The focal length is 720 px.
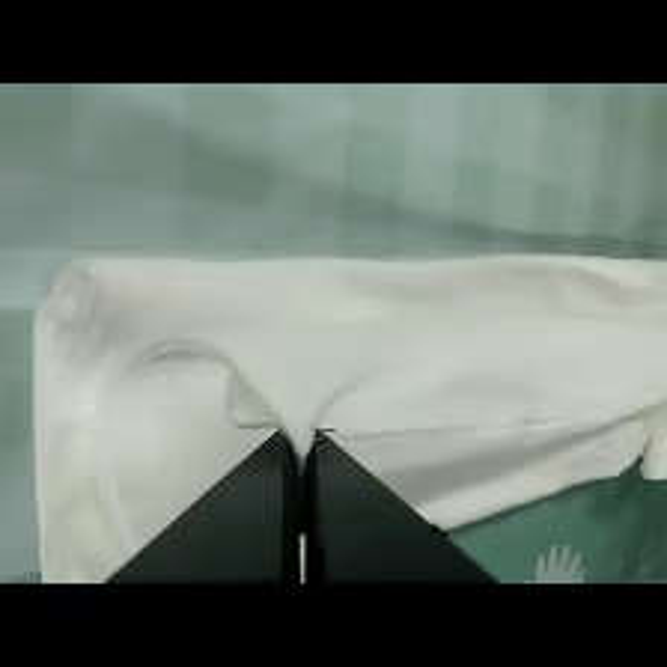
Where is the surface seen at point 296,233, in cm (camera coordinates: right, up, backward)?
(-0.6, 4.3, -27.6)

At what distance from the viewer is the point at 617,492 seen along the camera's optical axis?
1.761ft

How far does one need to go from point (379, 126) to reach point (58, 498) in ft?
0.637

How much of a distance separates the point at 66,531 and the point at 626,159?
0.422 metres

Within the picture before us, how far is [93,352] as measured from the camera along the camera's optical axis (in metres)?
0.224

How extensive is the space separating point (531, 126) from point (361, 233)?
5.84 inches

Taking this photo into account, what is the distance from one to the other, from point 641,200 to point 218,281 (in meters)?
0.370

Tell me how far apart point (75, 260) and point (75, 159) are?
0.030 meters

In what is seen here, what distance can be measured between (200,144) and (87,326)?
0.072 meters

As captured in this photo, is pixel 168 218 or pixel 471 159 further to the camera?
pixel 471 159

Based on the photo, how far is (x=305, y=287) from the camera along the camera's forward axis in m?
0.282

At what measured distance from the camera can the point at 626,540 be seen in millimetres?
563

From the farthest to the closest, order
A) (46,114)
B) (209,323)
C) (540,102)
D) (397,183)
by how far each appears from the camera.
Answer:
(540,102) → (397,183) → (209,323) → (46,114)

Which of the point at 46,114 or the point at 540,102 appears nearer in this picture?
the point at 46,114

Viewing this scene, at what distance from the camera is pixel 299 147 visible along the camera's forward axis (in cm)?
27.2

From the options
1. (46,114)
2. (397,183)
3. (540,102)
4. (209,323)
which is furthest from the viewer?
(540,102)

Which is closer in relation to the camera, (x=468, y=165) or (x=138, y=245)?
(x=138, y=245)

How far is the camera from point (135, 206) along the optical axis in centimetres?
22.6

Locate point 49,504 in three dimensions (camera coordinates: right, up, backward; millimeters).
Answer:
(-80, -49, -218)

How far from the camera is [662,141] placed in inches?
20.14

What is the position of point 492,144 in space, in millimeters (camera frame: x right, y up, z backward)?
(92, 102, -363)

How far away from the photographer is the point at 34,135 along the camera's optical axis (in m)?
0.202

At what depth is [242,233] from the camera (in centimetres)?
25.7
